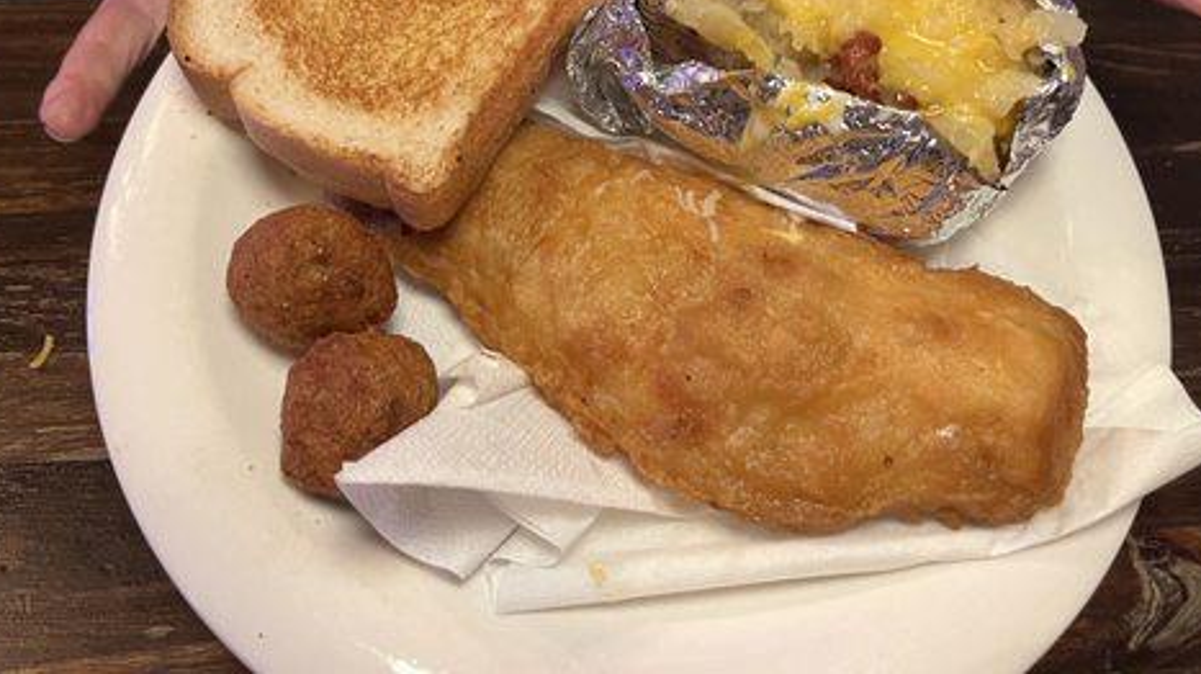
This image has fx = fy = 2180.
[request] Please tell me the depth of point (826, 322) as seen from the camera. Answer in a sentence.
[reply] The depth of point (826, 322) is 51.8 centimeters.
[request] i need the depth for the aluminum foil wrapper
Answer in a sentence.
[reply] The depth at the aluminum foil wrapper is 52.8 centimeters.
[request] What's the length of the vector from the aluminum foil wrapper at (855, 142) to the fried fish fillet at (759, 346)? Answer in a sentence.
[reply] A string stretched from the aluminum foil wrapper at (855, 142) to the fried fish fillet at (759, 346) would measure 5.5 centimeters.
